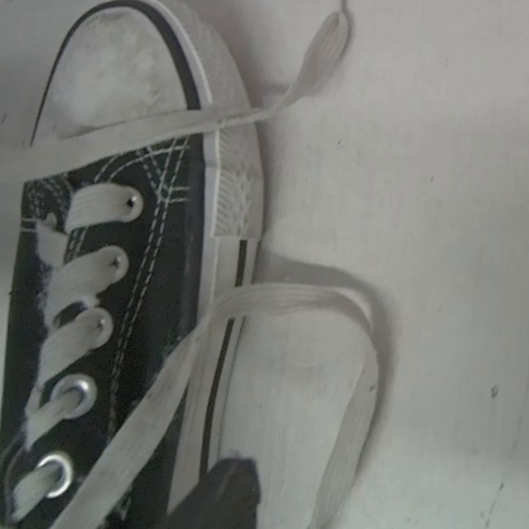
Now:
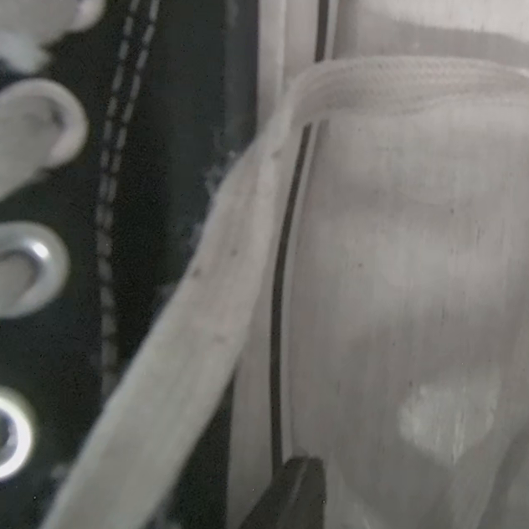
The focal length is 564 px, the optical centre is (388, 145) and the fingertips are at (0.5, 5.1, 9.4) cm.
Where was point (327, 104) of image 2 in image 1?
[238, 309]
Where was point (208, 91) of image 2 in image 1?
[172, 307]
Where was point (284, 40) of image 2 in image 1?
[215, 277]
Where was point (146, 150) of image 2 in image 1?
[139, 337]
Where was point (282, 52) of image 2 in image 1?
[214, 283]
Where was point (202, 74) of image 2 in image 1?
[167, 298]
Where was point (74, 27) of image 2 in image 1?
[113, 281]
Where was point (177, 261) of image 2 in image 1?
[143, 391]
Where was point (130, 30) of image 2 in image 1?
[139, 277]
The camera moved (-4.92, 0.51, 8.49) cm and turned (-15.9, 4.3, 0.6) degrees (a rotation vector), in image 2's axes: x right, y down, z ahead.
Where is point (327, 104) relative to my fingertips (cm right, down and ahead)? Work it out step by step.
In image 1: (238, 309)
Lens distortion: small
Without the rotation = (238, 309) rotated by (15.9, -4.3, -0.6) degrees = (200, 152)
Disparity in x = 200 - 327 = -127 px
Pixels from centre = 200 - 388 = -188 px
Depth = (focal length * move right - pixels from centre * move ahead) / disparity = (564 * (-4.92) - (-188) * 8.49) / (-127) = (-2774.88 - (-1596.12)) / (-127) = -1178.76 / (-127) = 9.3 cm
Right of the camera = (x - centre x) * depth / focal length = (327 - 388) * 9.3 / 564 = -1.0 cm
Down from the camera = (y - centre y) * depth / focal length = (104 - 145) * 9.3 / 564 = -0.7 cm
Offset = (right, down, depth) - fingertips = (-1.0, -0.7, 9.3) - (0.5, 5.1, 9.4) = (-1.5, -5.8, -0.1) cm
Between the fingers? no
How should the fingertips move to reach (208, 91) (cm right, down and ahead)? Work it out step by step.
In image 1: (172, 307)
Lens distortion: small
Without the rotation = (172, 307) rotated by (15.9, -4.3, -0.6) degrees = (133, 151)
Disparity in x = 133 - 208 = -75 px
Pixels from centre = 133 - 388 = -255 px
Depth = (focal length * move right - pixels from centre * move ahead) / disparity = (564 * (-4.92) - (-255) * 8.49) / (-75) = (-2774.88 - (-2164.95)) / (-75) = -609.93 / (-75) = 8.1 cm
Right of the camera = (x - centre x) * depth / focal length = (208 - 388) * 8.1 / 564 = -2.6 cm
Down from the camera = (y - centre y) * depth / focal length = (91 - 145) * 8.1 / 564 = -0.8 cm
Offset = (right, down, depth) - fingertips = (-2.6, -0.8, 8.1) - (0.5, 5.1, 9.4) = (-3.1, -5.9, -1.3) cm
Between the fingers? no
